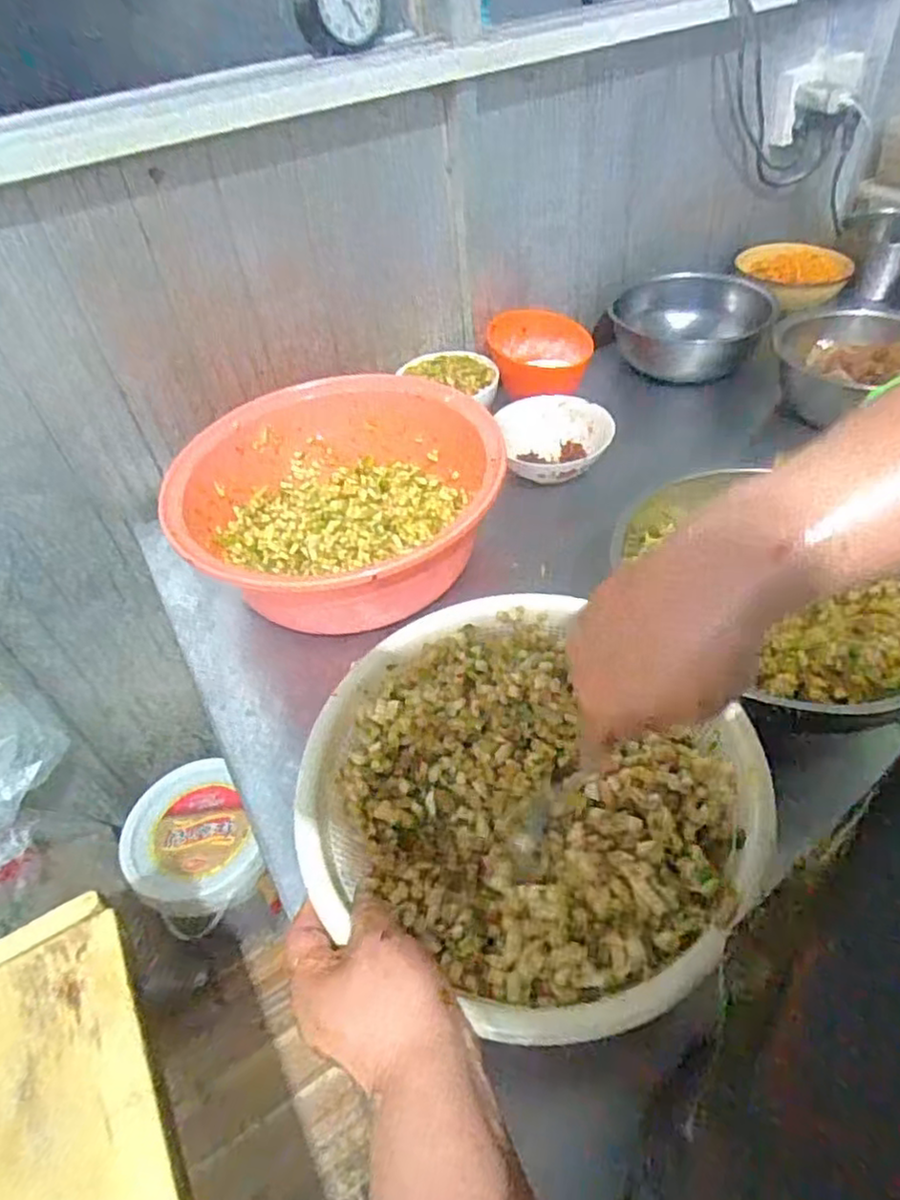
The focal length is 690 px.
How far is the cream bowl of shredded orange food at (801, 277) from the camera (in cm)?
107.4
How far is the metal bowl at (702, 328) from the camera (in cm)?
97.1
